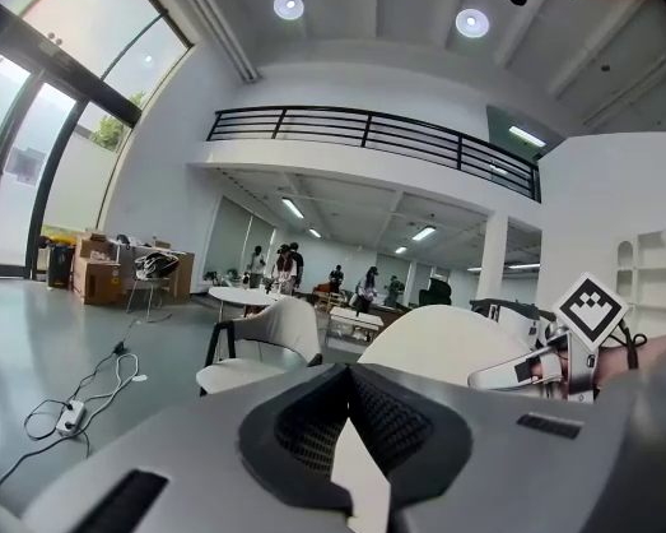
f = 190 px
So how far away from us is the surface at (x=347, y=109) in this picture? Round it. Answer in a sentence.
The distance between the lens and the surface at (x=347, y=109) is 2.7 m.
Depth of the chair at pixel (x=261, y=334) from the viewer? Round it. Answer in a sentence. Don't guess: give 'n/a' if it isn't shown.
Looking through the camera, the chair at pixel (x=261, y=334) is about 1.0 m away.
what is distance of the surface at (x=317, y=128) to the camera
Round it. Answer in a sentence.
The surface at (x=317, y=128) has a depth from the camera of 2.8 m.
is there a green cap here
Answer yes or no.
no
